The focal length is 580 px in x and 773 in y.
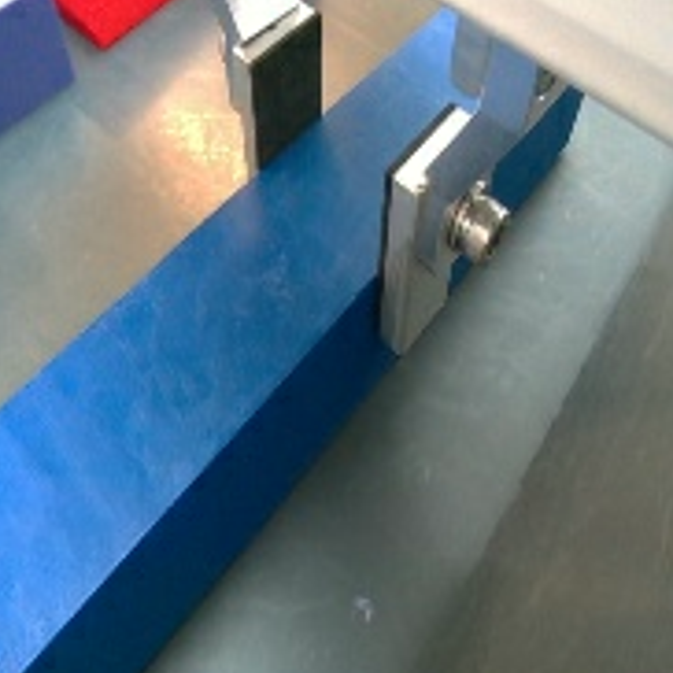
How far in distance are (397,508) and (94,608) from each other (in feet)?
0.247

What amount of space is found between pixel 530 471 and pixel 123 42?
19.2 centimetres

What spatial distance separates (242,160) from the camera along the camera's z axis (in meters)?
0.196

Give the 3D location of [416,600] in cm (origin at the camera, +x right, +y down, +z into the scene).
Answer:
(1.9, 4.7, 13.4)

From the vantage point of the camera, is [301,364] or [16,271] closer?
[301,364]

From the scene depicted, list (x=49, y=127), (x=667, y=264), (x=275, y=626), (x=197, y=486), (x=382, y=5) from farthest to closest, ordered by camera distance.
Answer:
(x=382, y=5) > (x=49, y=127) > (x=667, y=264) > (x=275, y=626) > (x=197, y=486)

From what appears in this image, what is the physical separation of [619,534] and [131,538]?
0.300ft

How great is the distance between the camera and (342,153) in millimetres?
143

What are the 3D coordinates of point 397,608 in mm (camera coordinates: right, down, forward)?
(14, 48, 134)

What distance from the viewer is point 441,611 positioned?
0.134 m

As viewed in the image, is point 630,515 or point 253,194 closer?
point 630,515

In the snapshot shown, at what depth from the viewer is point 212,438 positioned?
0.350ft

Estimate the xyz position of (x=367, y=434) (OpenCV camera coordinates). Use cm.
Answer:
(0.8, 2.0, 15.4)

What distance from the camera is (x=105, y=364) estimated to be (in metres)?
0.114

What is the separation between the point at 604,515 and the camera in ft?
0.383

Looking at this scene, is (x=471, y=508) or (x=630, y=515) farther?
(x=471, y=508)

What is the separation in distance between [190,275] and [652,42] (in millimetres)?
94

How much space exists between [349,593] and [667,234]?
4.76 inches

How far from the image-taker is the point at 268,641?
0.129 m

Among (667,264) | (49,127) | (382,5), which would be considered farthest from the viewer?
(382,5)

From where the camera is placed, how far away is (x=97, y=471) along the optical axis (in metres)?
0.103

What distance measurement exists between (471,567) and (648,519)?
0.042m

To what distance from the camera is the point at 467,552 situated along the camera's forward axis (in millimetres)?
140
